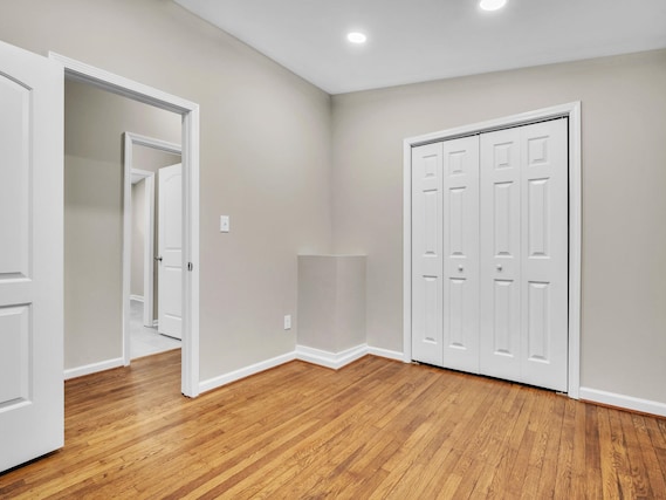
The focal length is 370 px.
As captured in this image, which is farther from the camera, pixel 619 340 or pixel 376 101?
pixel 376 101

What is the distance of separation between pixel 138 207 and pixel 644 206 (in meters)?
7.00

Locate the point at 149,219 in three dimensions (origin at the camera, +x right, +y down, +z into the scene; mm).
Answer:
(-2273, -377, 4622)

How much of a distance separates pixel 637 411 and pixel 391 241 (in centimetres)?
205

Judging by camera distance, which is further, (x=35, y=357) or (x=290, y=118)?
(x=290, y=118)

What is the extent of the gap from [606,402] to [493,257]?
119 centimetres

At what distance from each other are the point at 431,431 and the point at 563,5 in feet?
8.31

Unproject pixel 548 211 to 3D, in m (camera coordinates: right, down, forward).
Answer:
(1.54, -0.28, 2.69)

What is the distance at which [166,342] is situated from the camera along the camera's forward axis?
13.4ft

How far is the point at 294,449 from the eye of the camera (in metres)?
1.93

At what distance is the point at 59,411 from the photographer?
1.83m

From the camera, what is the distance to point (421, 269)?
3.26 metres

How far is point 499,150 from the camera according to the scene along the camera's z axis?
288cm

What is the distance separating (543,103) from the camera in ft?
8.90

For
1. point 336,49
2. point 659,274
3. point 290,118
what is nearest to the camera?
point 659,274

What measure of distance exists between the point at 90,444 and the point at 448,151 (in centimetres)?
310

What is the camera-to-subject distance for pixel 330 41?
2.68m

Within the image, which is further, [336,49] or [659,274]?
[336,49]

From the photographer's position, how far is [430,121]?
3197 mm

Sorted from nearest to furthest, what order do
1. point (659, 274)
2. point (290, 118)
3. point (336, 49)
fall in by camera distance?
point (659, 274) → point (336, 49) → point (290, 118)

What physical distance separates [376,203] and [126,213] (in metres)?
2.21

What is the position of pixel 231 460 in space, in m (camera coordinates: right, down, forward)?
(-0.49, 1.02, 1.81)

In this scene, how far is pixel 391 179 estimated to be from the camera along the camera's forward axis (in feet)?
11.2
